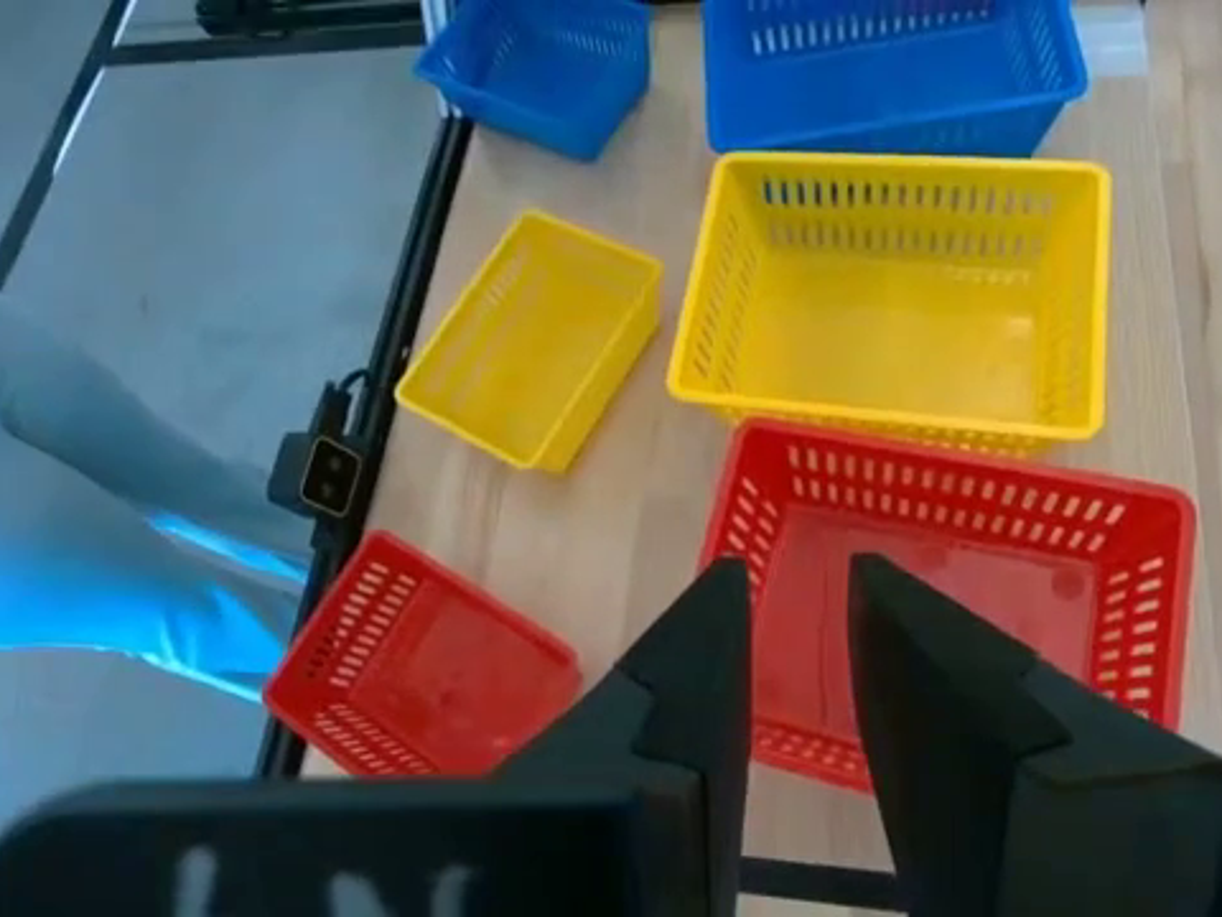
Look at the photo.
<question>The yellow basket at (x=892, y=317): how wide? [cm] No need to be exact.</question>
<answer>15 cm</answer>
<question>What distance is the blue basket at (x=535, y=64) from the camera at? [cm] No need to be exact.</question>
<answer>67 cm</answer>
<question>Range to the yellow basket at (x=892, y=317)? [cm] No need to be exact.</question>
<answer>37 cm</answer>
